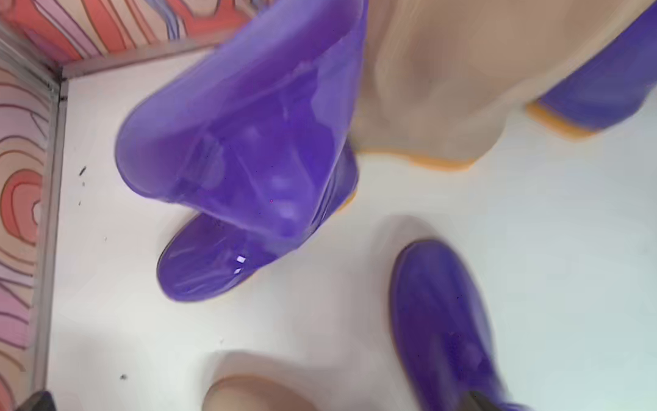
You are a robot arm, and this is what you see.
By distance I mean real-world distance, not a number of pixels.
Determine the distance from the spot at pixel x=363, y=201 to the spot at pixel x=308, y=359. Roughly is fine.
16 cm

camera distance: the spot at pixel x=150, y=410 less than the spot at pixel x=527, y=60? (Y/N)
N

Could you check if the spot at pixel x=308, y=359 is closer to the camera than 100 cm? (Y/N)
Y

